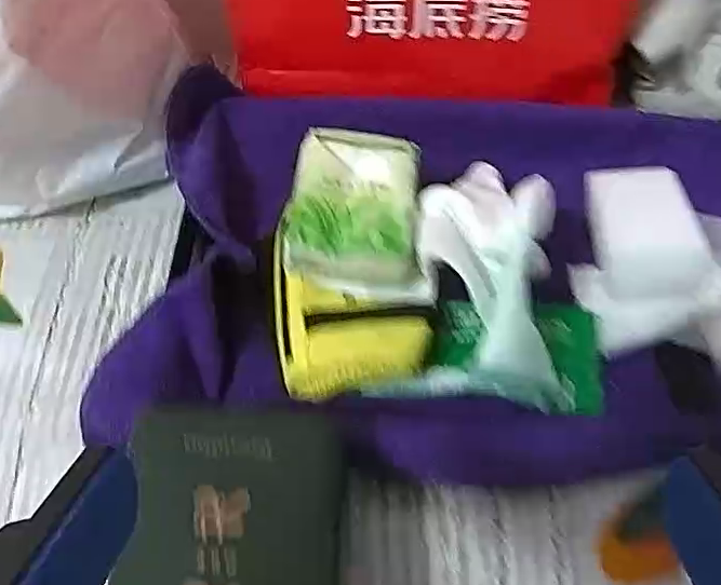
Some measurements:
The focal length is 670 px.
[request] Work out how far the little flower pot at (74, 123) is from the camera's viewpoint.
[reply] No little flower pot visible.
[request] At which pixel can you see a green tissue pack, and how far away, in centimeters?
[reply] (352, 209), 29.0 cm
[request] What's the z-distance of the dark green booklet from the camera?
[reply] 19.7 cm.
